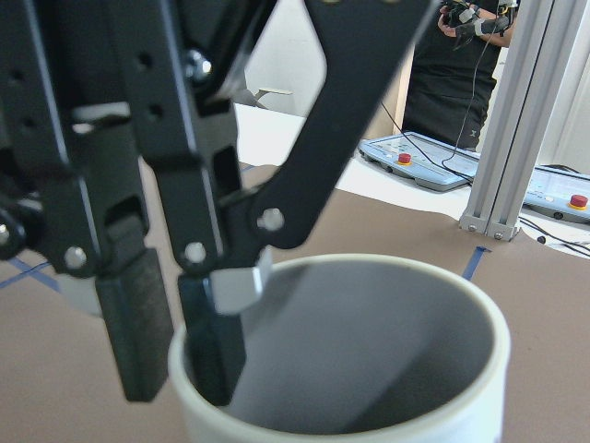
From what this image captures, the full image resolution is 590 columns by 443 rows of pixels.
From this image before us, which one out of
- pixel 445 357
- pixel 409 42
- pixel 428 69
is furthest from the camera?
pixel 428 69

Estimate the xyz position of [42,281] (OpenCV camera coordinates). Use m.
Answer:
(-0.265, 0.065, 0.445)

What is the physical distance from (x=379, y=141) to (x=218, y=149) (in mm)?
1081

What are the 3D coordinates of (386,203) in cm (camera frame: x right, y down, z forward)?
(13.7, -2.5, 64.7)

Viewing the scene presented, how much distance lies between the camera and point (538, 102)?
471mm

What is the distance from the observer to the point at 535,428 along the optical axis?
0.319m

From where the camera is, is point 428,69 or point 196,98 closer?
point 196,98

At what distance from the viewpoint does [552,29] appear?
0.438 metres

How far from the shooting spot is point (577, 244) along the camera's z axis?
2.498 ft

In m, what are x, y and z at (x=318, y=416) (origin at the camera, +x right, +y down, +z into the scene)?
(0.008, 0.071, 0.153)

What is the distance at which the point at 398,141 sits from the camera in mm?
1144

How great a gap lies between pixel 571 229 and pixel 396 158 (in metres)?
0.397

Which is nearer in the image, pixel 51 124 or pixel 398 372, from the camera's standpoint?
pixel 51 124

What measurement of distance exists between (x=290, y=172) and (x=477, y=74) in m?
1.522

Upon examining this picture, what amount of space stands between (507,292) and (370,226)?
189 millimetres

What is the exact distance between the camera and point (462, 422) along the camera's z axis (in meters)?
0.084

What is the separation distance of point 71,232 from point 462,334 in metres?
0.109

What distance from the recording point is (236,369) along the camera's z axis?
12.1 centimetres

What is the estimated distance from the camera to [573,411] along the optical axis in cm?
33.4

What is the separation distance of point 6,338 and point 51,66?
0.375m

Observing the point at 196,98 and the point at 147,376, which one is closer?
the point at 196,98

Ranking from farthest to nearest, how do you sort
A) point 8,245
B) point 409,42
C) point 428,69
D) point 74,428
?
1. point 428,69
2. point 74,428
3. point 8,245
4. point 409,42

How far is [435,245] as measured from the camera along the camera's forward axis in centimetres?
54.9
